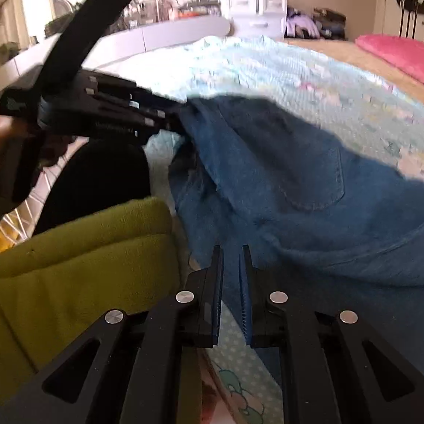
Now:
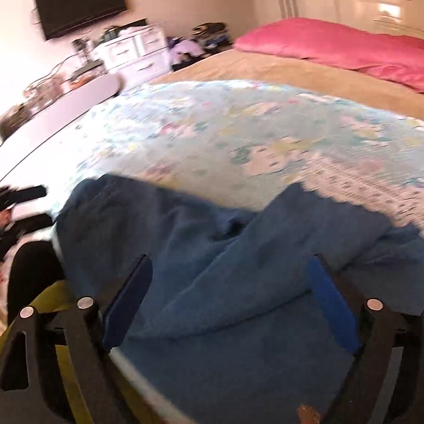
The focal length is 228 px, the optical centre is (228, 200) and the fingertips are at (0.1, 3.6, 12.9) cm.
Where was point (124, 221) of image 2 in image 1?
[291, 143]
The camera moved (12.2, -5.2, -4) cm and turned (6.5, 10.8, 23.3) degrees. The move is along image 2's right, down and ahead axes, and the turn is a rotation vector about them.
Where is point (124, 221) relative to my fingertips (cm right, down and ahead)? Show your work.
In image 1: (291, 143)
Lens distortion: too large to triangulate
Depth ≈ 25.6 cm
Right of the camera ≈ -12.7 cm
Down from the camera ≈ 2.6 cm
From the fingertips = (right, down, depth) − fingertips = (-12.7, 2.6, 25.6) − (0.1, 3.6, 12.9) = (-12.8, -1.0, 12.7) cm
Is that point where the fingertips would close? no
